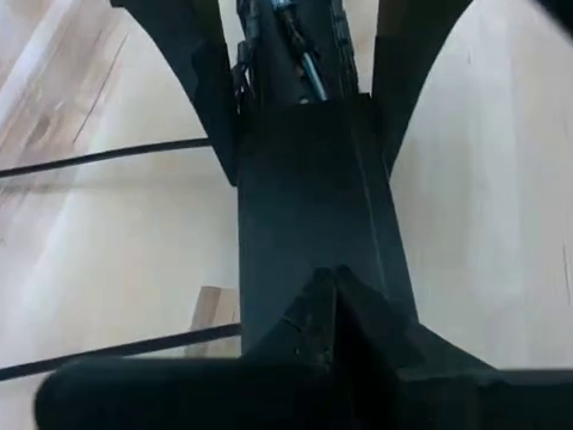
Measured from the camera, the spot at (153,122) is 8 inches away.
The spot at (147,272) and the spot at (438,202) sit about 5 inches from each other.
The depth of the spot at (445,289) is 5 inches.
